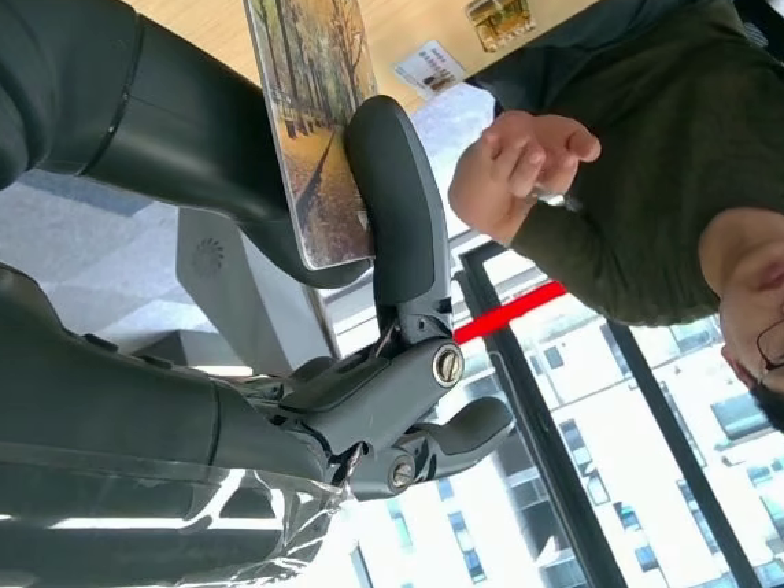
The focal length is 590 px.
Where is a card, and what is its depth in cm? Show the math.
Position in the image: (500, 11)
Edges: (476, 31), (527, 1)
Span in the image = sqrt((527 - 476)^2 + (31 - 1)^2) = 59 px
True span ≈ 5.5 cm
Depth = focal length * true span / span in the image = 590 * 5.5 / 59 = 55.0 cm
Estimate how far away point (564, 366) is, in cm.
351.7
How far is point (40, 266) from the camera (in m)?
2.102
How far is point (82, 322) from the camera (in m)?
2.665
